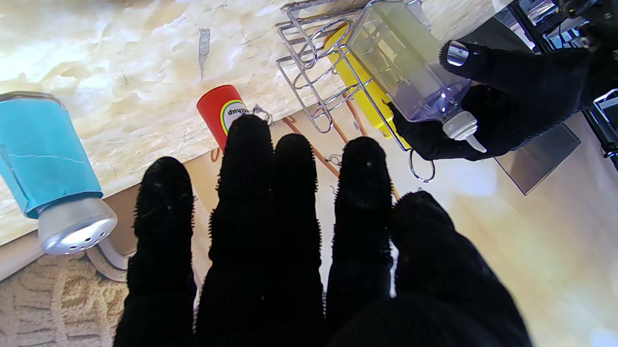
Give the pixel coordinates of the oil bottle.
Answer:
(405, 63)

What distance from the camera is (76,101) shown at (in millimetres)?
179

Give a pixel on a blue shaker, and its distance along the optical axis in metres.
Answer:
(44, 159), 0.142 metres

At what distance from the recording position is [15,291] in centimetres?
29.0

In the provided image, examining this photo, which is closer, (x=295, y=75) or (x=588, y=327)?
(x=295, y=75)

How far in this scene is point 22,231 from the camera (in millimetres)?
327

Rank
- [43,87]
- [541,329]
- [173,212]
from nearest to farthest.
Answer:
[173,212], [43,87], [541,329]

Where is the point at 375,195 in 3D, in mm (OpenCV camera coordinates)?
(29, 9, 99)

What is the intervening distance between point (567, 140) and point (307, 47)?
0.913 m

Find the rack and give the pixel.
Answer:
(314,63)

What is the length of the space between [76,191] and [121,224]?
273 millimetres

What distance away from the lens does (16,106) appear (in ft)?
0.470

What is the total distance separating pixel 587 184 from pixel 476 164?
0.389 meters

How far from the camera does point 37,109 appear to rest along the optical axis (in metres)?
0.151

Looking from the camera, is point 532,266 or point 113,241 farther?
point 532,266

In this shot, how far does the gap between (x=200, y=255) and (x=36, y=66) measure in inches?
12.21

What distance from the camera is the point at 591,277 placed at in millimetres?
618

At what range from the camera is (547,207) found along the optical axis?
0.655 meters

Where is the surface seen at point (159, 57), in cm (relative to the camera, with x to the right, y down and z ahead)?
(-9.8, -8.1, 18.4)

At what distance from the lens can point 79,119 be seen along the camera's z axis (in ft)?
0.648
